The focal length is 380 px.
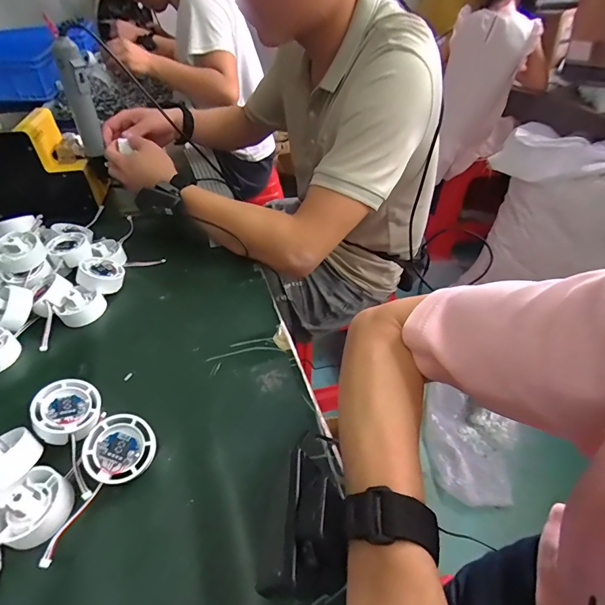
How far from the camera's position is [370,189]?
504mm

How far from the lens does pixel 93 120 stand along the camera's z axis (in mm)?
593

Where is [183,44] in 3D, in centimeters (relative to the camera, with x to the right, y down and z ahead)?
(-32.9, -71.3, 103.6)

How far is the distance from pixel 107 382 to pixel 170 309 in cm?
11.9

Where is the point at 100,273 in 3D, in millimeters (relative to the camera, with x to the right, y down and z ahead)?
(-265, -38, 492)

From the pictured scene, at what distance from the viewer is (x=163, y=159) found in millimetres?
569

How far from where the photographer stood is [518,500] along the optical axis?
960 mm

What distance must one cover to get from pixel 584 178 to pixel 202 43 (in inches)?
45.37

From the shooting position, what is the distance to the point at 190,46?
3.217 ft

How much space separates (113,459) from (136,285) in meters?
0.264

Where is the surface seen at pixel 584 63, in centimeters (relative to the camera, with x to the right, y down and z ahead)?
(94.5, -79.8, 125.5)

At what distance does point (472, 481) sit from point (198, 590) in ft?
3.002

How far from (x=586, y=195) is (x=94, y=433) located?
4.331ft

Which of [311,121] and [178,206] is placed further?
[311,121]

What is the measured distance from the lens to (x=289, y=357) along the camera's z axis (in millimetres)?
416

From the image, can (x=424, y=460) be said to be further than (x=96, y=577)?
Yes

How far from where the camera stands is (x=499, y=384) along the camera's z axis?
0.227 metres

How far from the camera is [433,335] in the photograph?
0.815 ft

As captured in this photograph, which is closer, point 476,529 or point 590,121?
point 476,529

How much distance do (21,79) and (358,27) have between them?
3.577ft

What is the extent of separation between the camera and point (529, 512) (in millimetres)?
948

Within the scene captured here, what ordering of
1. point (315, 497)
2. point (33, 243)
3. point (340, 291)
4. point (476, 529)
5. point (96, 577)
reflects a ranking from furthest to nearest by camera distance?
point (476, 529) > point (340, 291) > point (33, 243) > point (96, 577) > point (315, 497)

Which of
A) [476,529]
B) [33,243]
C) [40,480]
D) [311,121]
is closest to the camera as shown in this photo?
[40,480]
